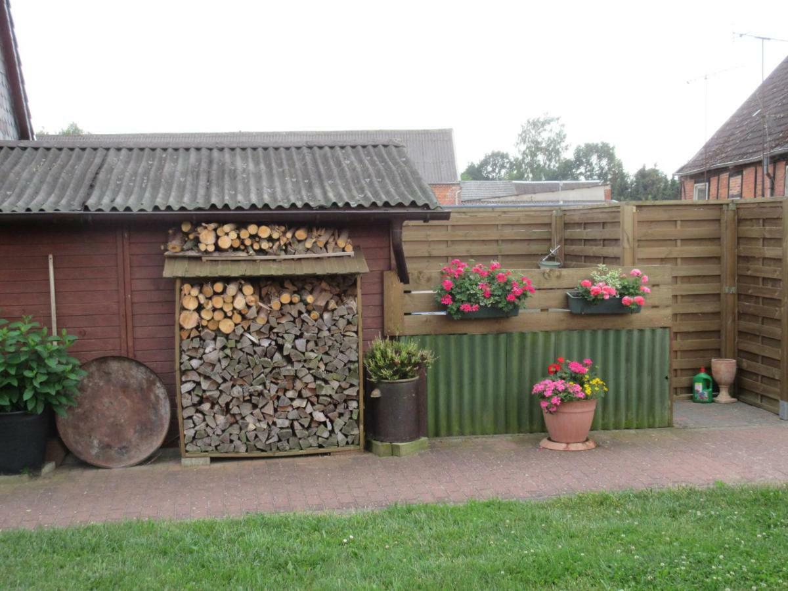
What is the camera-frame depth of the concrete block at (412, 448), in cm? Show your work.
Edges: (391, 451), (429, 443)
Actual size parallel to the image plane: about 38.0 cm
Size in pixels = sqrt((429 - 391)^2 + (451 - 443)^2) = 39 px
Focal length: about 810 px
Distance = focal length * actual size / size in pixels = 810 * 38.0 / 39 = 789.2 cm
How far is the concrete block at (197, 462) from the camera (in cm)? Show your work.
Edges: (180, 462), (210, 462)
Actual size parallel to the image plane: about 28.9 cm
Size in pixels = 210 - 180 = 30 px
Distance = focal length * actual size / size in pixels = 810 * 28.9 / 30 = 780.3 cm
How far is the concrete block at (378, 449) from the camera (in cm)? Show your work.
Edges: (368, 446), (392, 451)
Actual size parallel to the image plane: about 24.0 cm
Size in pixels = sqrt((392 - 368)^2 + (451 - 446)^2) = 25 px
Distance = focal length * actual size / size in pixels = 810 * 24.0 / 25 = 777.6 cm
